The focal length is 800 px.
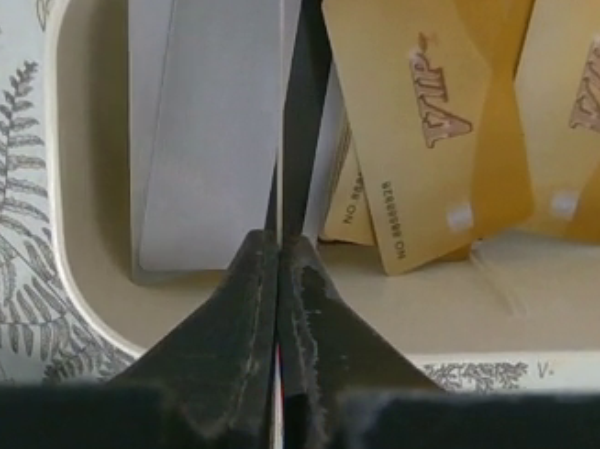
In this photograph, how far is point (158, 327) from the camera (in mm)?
194

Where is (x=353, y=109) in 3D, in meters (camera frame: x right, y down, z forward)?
(0.015, -0.032, 0.217)

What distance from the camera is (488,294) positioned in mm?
225

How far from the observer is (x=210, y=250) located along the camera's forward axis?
212 millimetres

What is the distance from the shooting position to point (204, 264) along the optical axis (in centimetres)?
21.3

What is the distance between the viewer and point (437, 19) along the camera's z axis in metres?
0.22

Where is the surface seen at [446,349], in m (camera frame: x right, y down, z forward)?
(0.035, 0.029, 0.194)

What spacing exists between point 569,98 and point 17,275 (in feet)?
0.61

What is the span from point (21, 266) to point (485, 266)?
0.15m

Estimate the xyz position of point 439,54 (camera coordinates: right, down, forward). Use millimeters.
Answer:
(39, -48, 221)

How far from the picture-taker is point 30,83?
0.24m

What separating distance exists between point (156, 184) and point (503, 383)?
0.15 meters

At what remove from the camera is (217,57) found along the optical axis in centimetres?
19.8

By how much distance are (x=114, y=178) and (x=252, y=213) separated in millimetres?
38

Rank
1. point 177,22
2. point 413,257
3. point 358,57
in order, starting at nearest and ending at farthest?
point 177,22, point 358,57, point 413,257

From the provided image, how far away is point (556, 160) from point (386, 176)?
0.193ft

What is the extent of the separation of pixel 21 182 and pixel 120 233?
6.7 centimetres

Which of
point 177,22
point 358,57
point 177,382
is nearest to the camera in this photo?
point 177,382

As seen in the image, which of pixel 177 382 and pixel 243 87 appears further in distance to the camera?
pixel 243 87

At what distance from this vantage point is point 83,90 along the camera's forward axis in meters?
0.18

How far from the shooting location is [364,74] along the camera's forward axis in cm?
21.4

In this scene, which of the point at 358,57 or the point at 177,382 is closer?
the point at 177,382
